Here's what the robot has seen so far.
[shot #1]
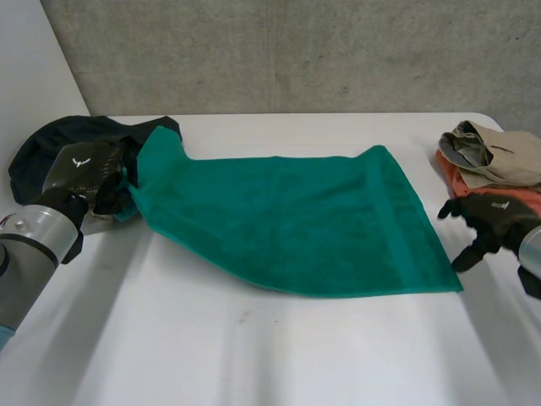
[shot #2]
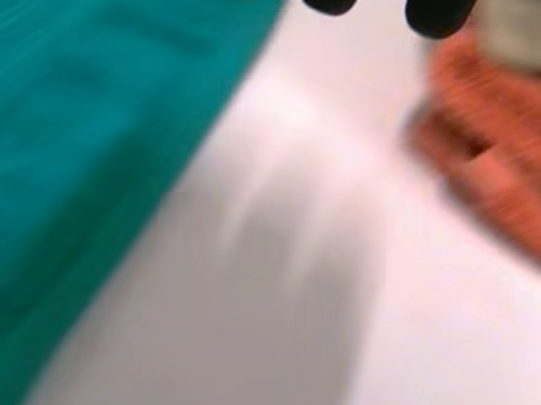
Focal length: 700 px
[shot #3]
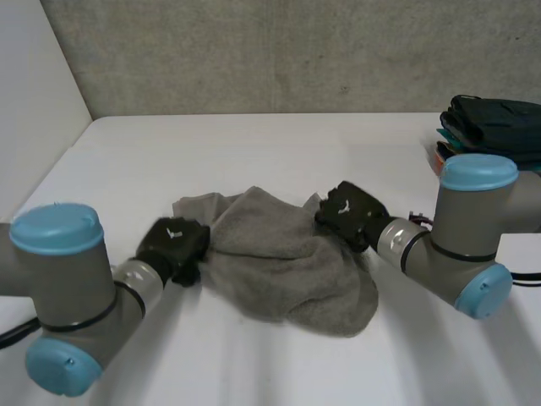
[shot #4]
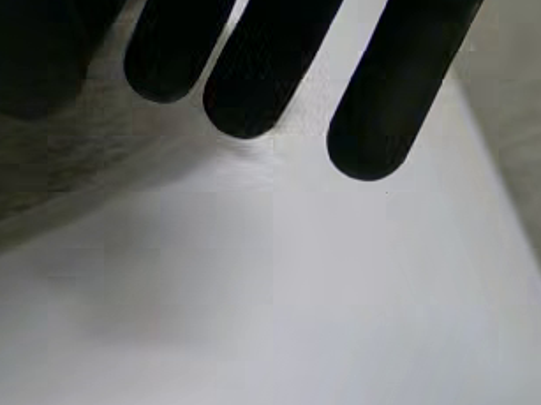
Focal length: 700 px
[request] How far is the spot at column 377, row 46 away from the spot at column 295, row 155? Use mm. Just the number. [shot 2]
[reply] 133
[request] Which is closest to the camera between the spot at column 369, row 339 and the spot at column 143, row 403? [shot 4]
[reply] spot at column 143, row 403
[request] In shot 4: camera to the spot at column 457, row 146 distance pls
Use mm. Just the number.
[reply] 538
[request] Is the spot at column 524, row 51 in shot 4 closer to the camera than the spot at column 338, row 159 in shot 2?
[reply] no
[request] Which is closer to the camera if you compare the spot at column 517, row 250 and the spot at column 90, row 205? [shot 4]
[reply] spot at column 90, row 205
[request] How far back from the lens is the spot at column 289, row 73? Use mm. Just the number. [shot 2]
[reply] 318
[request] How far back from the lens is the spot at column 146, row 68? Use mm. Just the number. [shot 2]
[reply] 275
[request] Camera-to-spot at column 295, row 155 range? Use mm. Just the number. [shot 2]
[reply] 270
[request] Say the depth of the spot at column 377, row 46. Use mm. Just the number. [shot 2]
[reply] 376
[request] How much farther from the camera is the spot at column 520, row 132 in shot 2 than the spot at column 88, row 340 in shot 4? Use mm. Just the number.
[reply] 95
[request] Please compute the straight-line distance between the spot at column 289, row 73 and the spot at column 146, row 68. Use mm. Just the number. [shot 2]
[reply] 72
